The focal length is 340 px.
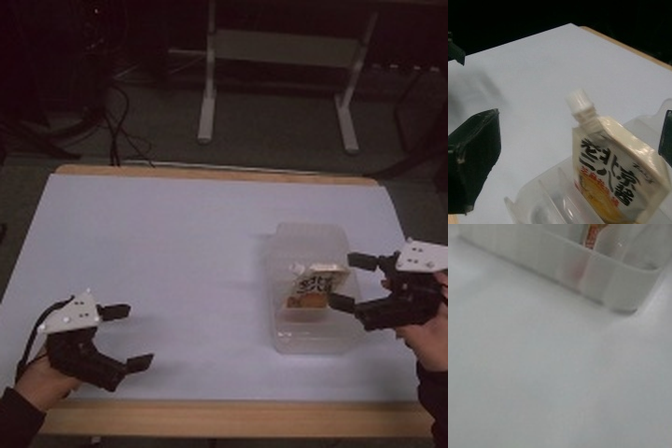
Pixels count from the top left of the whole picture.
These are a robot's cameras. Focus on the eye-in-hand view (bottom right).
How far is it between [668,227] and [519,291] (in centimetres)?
18.9

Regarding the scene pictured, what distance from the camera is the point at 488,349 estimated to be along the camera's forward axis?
260mm

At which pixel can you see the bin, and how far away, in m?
[581,243], 0.320 m

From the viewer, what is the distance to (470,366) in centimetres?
24.3

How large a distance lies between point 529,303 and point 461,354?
8.9 centimetres

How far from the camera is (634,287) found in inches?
12.08

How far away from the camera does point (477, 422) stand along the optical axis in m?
0.210

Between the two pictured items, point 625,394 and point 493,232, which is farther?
point 493,232

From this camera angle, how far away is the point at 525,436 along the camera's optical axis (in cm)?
21.0

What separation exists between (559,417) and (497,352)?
2.80 inches

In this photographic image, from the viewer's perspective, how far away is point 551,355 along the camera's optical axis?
269 millimetres

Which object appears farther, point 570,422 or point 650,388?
point 650,388

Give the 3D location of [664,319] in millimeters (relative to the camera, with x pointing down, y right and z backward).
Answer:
(-16, 102, -342)

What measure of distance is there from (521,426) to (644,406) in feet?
0.308

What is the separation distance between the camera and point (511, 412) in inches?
8.70

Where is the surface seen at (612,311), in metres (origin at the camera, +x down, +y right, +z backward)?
(-0.023, 0.050, -0.332)

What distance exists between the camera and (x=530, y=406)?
22.8 centimetres

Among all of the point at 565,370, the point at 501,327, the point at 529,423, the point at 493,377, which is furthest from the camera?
the point at 501,327
